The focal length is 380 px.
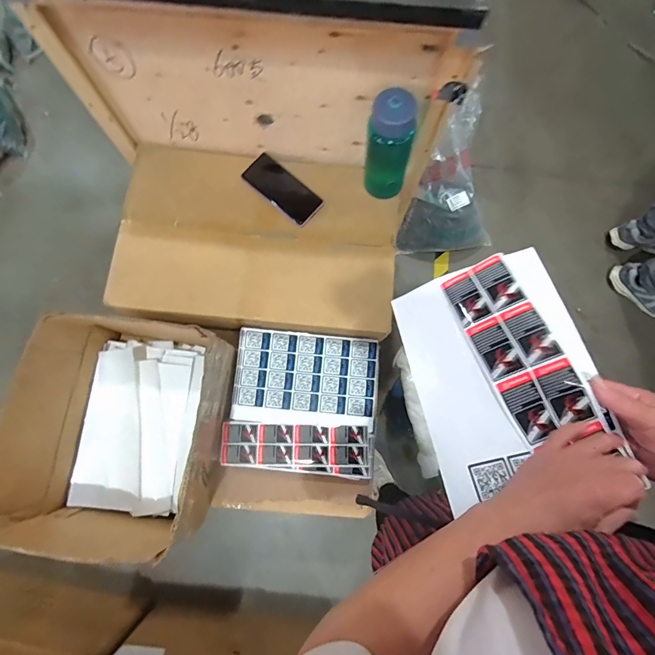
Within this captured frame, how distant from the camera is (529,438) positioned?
1.179ft

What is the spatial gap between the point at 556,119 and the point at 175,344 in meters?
1.563

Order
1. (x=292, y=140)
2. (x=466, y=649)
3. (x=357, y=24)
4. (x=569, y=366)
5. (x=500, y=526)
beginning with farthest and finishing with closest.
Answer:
(x=292, y=140) > (x=357, y=24) > (x=569, y=366) > (x=500, y=526) > (x=466, y=649)

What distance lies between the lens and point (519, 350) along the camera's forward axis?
381mm

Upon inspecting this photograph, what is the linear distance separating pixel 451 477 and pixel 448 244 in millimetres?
1014

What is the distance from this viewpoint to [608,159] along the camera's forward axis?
140.8 cm

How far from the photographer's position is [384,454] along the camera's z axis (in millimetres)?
1153

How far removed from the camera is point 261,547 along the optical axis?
3.809 feet

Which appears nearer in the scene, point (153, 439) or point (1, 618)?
point (153, 439)

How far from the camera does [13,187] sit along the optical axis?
142.4 cm

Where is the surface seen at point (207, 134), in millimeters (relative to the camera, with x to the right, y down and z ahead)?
(-241, -387, 760)

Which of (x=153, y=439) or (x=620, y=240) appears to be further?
(x=620, y=240)

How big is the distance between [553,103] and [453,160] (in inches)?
32.08

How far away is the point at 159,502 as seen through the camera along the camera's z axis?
26.17 inches

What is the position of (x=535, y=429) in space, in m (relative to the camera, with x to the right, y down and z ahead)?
(0.200, 0.098, 0.361)

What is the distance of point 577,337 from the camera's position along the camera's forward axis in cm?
38.1

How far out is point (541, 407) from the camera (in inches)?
14.47

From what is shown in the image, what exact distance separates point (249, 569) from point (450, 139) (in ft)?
4.678

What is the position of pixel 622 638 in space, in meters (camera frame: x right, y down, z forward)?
(0.140, 0.148, 0.178)

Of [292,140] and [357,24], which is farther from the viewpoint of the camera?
[292,140]

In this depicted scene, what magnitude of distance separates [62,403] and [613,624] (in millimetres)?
751

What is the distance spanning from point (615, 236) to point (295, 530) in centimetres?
148.5

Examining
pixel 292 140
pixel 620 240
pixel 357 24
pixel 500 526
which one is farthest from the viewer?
pixel 620 240
